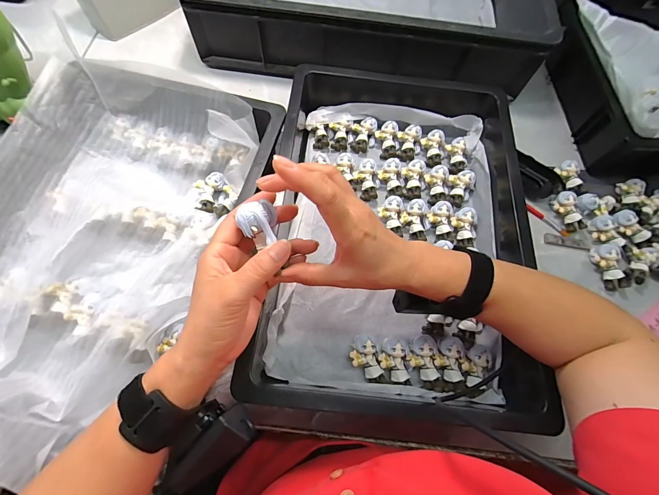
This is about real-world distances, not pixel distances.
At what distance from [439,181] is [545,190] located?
167mm

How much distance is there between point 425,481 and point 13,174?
20.60 inches

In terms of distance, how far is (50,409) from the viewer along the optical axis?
29.9 centimetres

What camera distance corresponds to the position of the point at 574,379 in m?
0.262

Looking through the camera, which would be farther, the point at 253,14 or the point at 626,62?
the point at 626,62

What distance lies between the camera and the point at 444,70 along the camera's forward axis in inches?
20.41

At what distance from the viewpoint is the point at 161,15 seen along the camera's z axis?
1.910ft

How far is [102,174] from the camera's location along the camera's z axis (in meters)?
0.408

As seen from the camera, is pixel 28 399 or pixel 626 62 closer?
pixel 28 399

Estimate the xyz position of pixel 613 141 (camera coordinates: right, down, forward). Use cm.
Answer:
(40.3, -15.1, 43.8)

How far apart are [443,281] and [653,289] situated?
0.344 meters

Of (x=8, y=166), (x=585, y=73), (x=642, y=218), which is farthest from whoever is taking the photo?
(x=585, y=73)

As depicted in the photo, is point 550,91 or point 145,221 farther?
point 550,91

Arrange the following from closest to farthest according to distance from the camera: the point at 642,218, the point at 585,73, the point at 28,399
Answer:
the point at 28,399 → the point at 642,218 → the point at 585,73

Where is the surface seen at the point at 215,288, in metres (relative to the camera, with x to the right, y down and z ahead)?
(-0.081, 0.029, 0.219)

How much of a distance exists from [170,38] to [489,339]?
2.349 ft

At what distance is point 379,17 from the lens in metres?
0.449

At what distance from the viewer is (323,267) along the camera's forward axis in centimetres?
25.8

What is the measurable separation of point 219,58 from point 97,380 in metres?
0.509

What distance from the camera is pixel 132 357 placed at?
33.5 cm

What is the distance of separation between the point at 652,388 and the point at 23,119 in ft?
2.155

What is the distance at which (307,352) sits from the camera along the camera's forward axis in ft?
1.234

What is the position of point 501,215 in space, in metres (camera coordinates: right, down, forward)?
(0.237, -0.045, 0.424)
